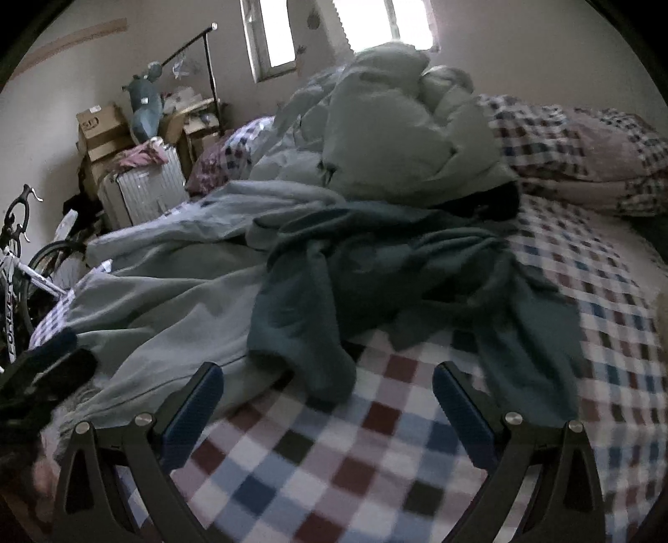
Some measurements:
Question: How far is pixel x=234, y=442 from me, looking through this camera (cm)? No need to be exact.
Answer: 16 centimeters

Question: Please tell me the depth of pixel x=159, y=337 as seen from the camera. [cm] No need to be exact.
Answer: 22 centimeters

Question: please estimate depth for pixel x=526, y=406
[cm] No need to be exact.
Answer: 13 centimeters

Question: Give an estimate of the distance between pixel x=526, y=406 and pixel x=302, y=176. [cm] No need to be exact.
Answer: 42 centimeters

